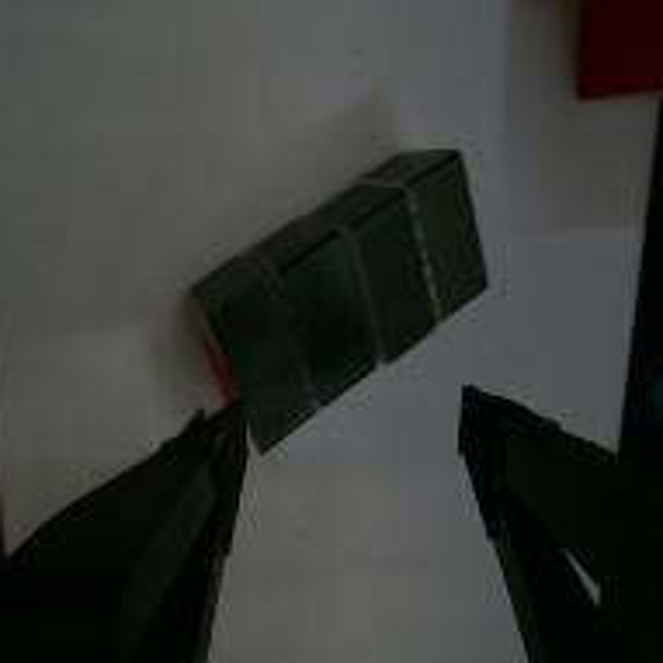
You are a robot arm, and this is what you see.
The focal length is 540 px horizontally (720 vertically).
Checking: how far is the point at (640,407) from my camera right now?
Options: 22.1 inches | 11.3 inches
11.3 inches

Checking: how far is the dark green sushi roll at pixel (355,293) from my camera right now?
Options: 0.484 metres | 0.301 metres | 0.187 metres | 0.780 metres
0.187 metres

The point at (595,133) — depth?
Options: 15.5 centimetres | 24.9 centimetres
24.9 centimetres

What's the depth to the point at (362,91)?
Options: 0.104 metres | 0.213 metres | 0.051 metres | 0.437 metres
0.213 metres

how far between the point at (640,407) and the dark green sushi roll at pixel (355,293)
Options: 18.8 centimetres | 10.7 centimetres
18.8 centimetres

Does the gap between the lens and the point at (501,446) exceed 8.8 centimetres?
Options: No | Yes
Yes

